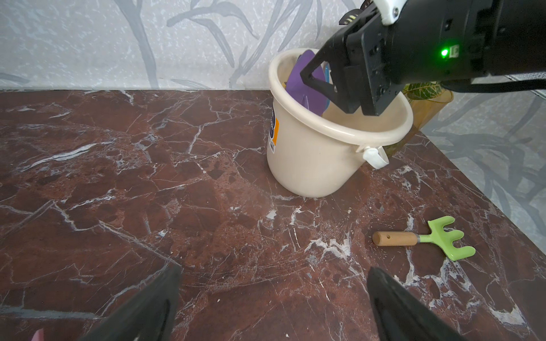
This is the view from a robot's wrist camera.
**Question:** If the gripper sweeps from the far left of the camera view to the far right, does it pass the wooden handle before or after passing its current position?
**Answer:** After.

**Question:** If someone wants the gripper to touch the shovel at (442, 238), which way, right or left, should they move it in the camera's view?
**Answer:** Right.

